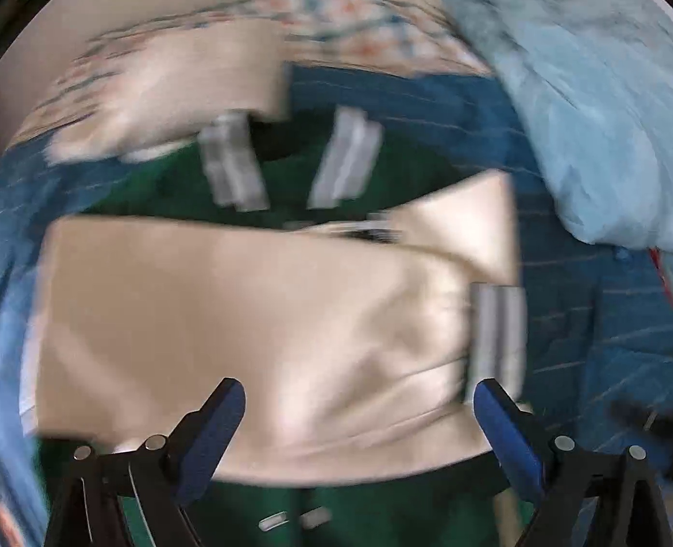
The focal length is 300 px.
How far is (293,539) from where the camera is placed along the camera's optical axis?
167 mm

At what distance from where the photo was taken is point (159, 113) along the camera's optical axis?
279mm

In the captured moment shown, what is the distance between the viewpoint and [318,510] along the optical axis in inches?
7.11

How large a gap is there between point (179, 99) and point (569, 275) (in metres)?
0.531

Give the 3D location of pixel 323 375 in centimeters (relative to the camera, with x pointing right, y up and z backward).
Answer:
(-1.0, -7.5, -21.1)

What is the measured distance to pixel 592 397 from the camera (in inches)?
8.68

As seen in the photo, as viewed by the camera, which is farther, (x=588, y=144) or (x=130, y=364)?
(x=588, y=144)

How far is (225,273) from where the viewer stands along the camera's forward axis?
0.238 meters

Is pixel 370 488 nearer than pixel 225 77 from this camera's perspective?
Yes

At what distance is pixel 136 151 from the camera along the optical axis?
0.988ft

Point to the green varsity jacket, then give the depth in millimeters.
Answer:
[375,523], 179 millimeters

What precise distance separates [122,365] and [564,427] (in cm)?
42.6

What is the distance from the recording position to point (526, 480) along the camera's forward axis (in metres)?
0.056

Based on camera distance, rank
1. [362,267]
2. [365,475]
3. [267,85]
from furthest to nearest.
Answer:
[267,85], [362,267], [365,475]

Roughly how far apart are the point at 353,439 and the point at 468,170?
329mm

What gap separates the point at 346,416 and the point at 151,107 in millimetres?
406

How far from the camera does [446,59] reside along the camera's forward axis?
41.2cm

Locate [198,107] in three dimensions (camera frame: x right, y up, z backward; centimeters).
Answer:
(-16.8, 19.9, -28.8)
